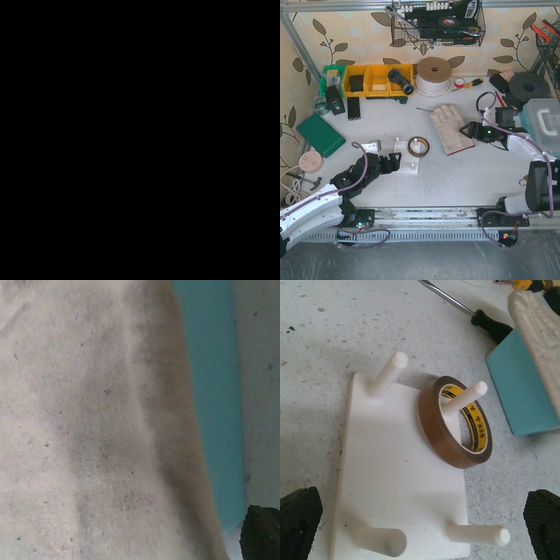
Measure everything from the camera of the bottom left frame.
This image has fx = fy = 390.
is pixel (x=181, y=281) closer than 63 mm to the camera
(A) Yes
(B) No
(B) No
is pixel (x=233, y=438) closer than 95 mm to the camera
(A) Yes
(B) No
(B) No
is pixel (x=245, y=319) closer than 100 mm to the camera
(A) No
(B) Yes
(A) No
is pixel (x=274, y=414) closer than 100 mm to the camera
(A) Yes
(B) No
(B) No
